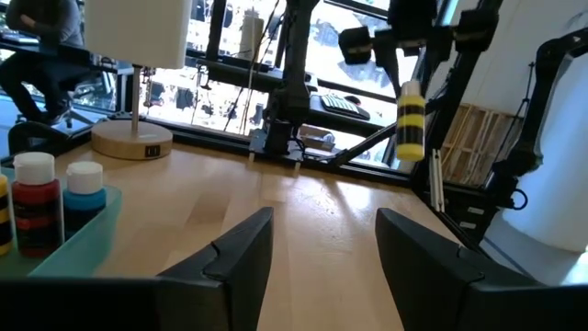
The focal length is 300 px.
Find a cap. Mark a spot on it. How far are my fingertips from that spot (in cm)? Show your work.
Where the fingertips would meet: pixel (324, 220), depth: about 11.0 cm
Cap: pixel (35, 162), depth: about 25.9 cm
Forward = object depth - fingertip depth = 25.9 - 11.0 = 14.9 cm
Right of the fingertips: about -24.1 cm
Down from the fingertips: about -2.4 cm
Total distance = sqrt(forward^2 + right^2 + down^2) = sqrt(14.9^2 + (-24.1)^2 + (-2.4)^2) = 28.4 cm
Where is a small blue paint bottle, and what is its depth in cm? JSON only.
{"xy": [84, 193], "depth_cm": 26.7}
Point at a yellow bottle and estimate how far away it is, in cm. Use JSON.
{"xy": [5, 212], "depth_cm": 26.7}
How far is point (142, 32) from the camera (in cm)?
47.1
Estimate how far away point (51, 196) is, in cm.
27.3
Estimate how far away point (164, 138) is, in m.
0.584
